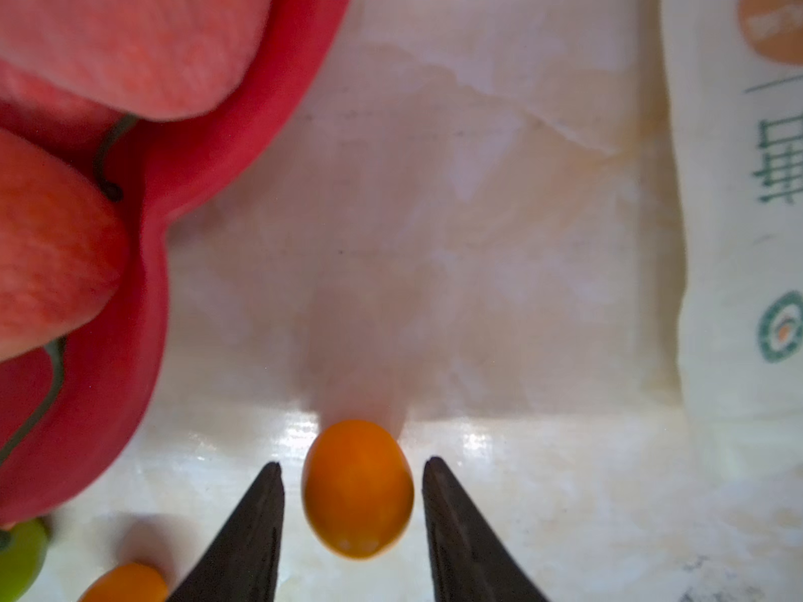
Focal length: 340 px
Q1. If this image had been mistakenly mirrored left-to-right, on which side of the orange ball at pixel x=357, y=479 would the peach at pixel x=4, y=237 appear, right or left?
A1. Right.

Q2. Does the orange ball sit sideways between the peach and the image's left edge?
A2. No.

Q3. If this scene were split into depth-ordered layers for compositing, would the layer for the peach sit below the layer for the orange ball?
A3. No.

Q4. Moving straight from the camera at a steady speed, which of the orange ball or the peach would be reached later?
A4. The orange ball.

